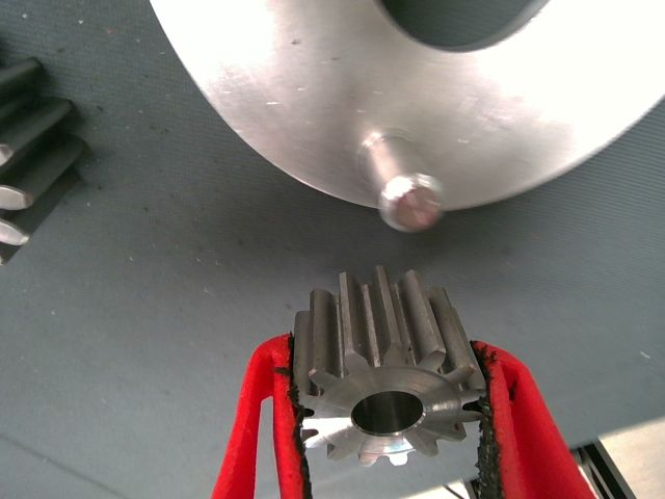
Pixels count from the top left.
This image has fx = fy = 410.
Between the silver toothed gear located at column 387, row 371 and the round metal plate located at column 308, row 77, the distance is 6.8 cm.
Edge to edge, the silver toothed gear located at column 387, row 371 spans 3.6 cm.
